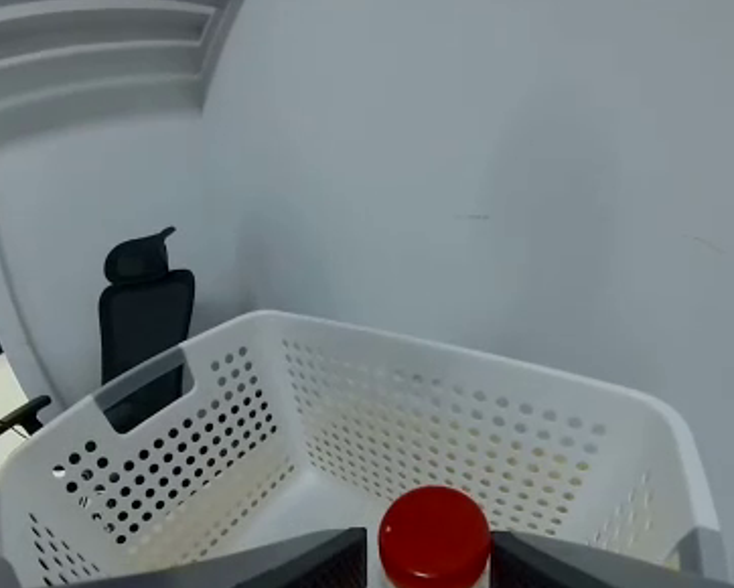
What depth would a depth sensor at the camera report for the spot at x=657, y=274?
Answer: 41.5 centimeters
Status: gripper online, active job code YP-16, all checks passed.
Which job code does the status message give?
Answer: YP-16
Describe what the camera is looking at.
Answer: A gripper holds a round red object over a white basket with many small holes in its sides. Behind the basket is a plain pale wall, and a black chair with a headrest stands to the left.
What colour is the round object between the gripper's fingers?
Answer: It is red.
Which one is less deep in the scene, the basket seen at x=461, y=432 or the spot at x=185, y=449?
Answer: The basket seen at x=461, y=432
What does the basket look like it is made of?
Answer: It looks like it is made of plastic.
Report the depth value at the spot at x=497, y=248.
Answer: 62.6 centimeters
